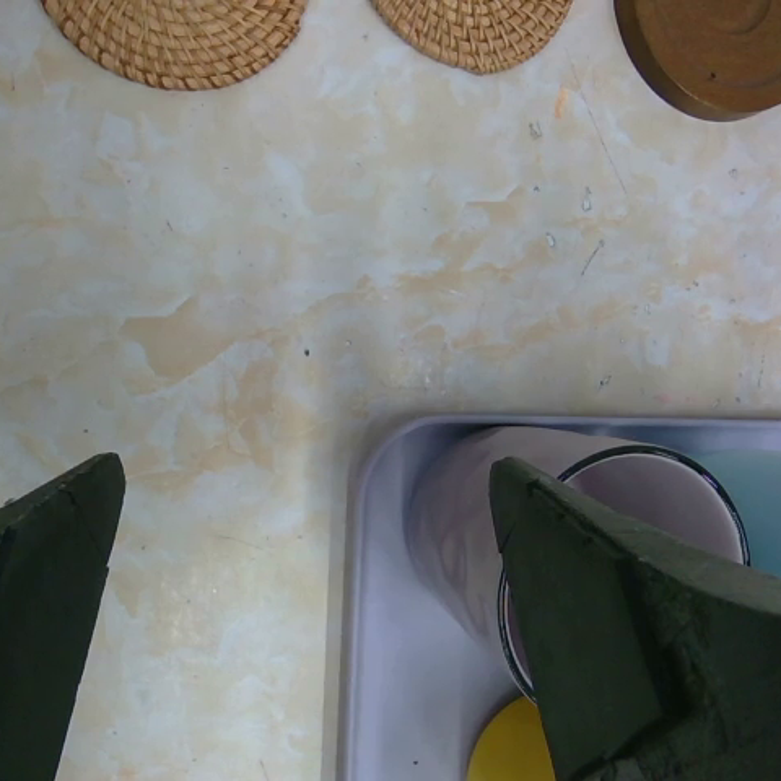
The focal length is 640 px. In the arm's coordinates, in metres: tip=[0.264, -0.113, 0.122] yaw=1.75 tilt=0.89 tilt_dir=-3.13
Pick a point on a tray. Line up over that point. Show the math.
Tray: pixel (422, 687)
Where the gripper would land: (255, 440)
Error right in the picture ≈ 0.072 m
Error up in the picture ≈ -0.108 m
Picture right, in the arm's axes = (cos(yaw), sin(yaw)) = (cos(1.75), sin(1.75)) = (-0.178, 0.984)
Picture up, in the arm's axes = (-sin(yaw), cos(yaw)) = (-0.984, -0.178)
Move = error right * picture right + error up * picture up = 0.072 * (-0.178, 0.984) + (-0.108) * (-0.984, -0.178) = (0.093, 0.090) m
Target = tip + move = (0.264, -0.113) + (0.093, 0.090) = (0.357, -0.023) m
Distance to move = sqrt(0.093^2 + 0.090^2) = 0.129 m
Lined up before the move (within 0.02 m)? 0.129 >= 0.02, so no
